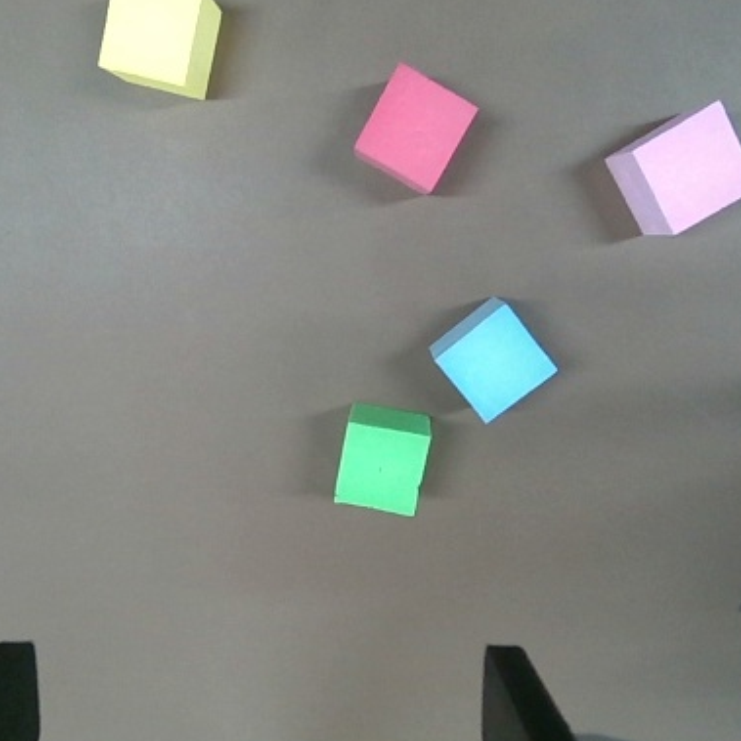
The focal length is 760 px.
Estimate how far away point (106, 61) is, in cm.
49.9
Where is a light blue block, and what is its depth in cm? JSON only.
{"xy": [489, 356], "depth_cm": 51.9}
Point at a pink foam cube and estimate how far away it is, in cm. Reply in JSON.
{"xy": [411, 135], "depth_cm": 49.2}
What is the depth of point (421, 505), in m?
0.61
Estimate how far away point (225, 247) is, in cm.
57.8
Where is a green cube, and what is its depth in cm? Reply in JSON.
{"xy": [386, 438], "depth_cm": 53.7}
